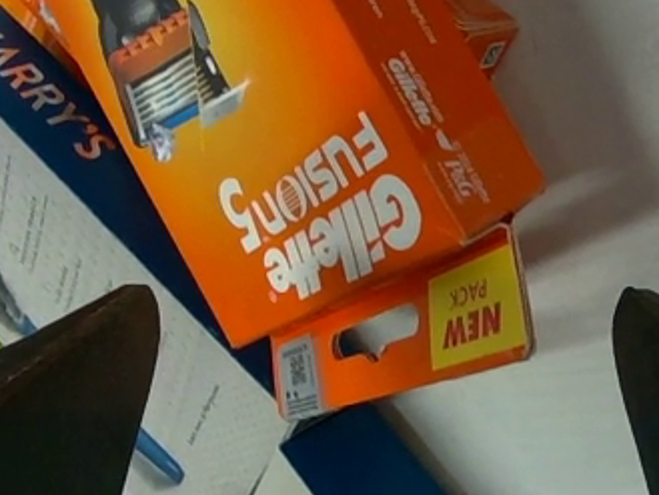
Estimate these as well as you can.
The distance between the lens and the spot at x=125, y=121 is 0.202 m.
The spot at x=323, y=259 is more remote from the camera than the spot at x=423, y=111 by 0.031 m.
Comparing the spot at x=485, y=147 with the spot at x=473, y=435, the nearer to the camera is the spot at x=485, y=147.
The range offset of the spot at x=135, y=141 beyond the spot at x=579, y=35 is 0.038 m.
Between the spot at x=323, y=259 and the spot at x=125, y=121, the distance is 0.073 m.
